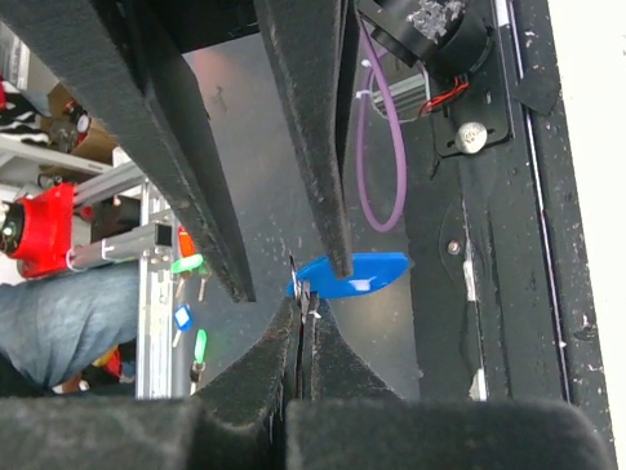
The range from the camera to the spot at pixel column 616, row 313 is 36.5 centimetres.
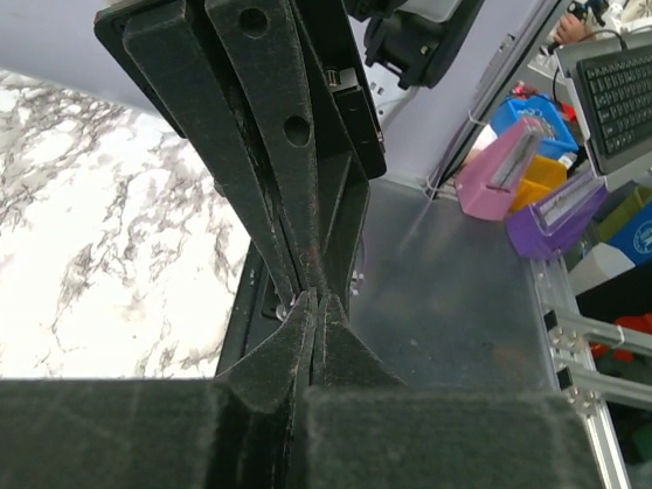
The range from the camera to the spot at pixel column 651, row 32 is 68.9 centimetres.
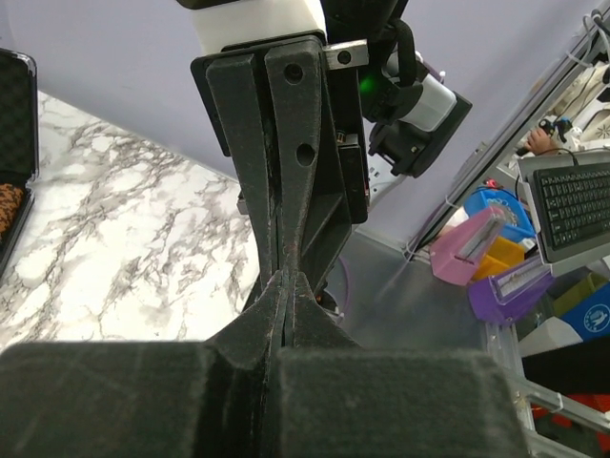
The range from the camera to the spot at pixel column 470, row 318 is 87.5 centimetres.
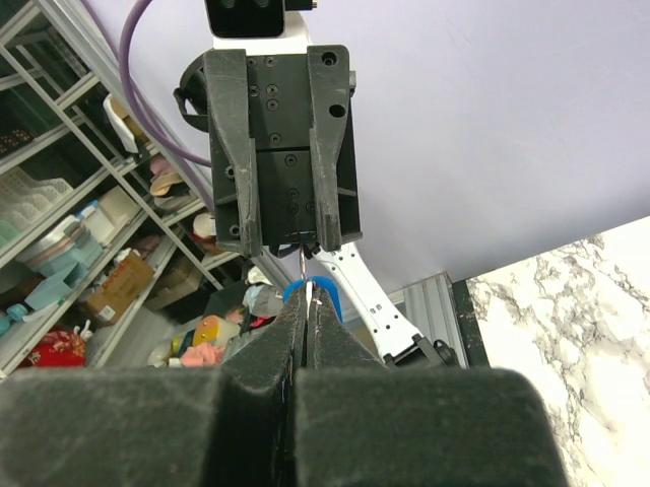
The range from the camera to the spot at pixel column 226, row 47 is 21.8 centimetres.
